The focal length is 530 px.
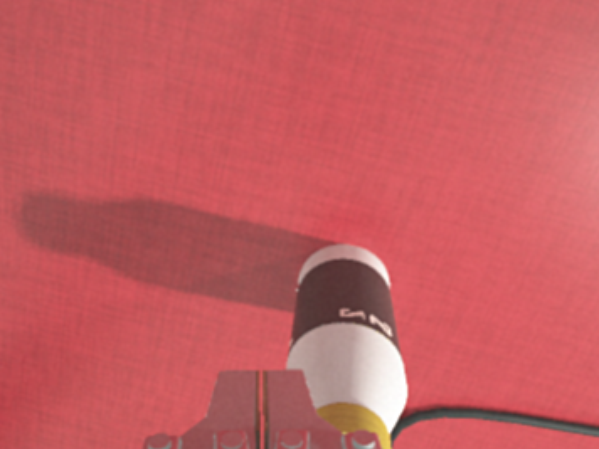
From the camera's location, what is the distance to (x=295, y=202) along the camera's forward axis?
25.9cm

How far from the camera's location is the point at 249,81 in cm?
23.7

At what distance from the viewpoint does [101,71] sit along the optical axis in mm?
239

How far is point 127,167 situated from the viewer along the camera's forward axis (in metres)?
0.258

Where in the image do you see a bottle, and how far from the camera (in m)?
[349, 342], 0.194 m

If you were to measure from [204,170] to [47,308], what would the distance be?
130 mm

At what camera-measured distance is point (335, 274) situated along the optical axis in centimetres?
23.9

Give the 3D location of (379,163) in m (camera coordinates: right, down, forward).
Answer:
(0.037, -0.028, 0.249)

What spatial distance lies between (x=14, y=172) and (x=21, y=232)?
3.5 cm

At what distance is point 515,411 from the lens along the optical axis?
0.988 ft

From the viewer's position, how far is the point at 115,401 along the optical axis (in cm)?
32.2

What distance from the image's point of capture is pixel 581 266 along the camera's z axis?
26.3cm

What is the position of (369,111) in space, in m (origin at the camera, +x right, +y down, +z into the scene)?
(0.031, -0.051, 0.239)
